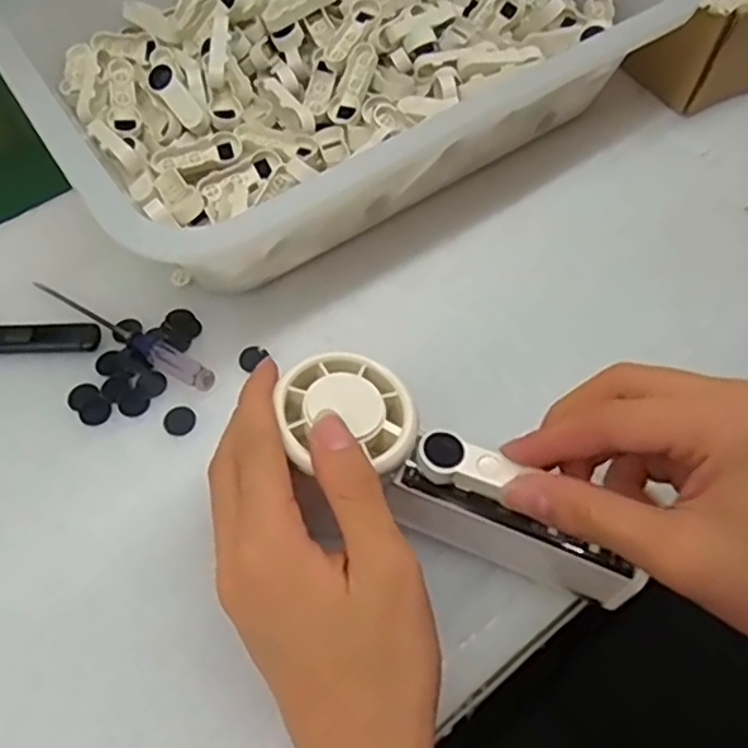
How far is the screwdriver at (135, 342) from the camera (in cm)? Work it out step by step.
Edges: (34, 282), (210, 390)
Actual size across the line of sight ≈ 10.5 cm
Size in the image = √((210 - 34)² + (390 - 282)²) = 206 px
Focal length ≈ 710 px
Depth = focal length · actual size / size in the image = 710 · 10.5 / 206 = 36.2 cm
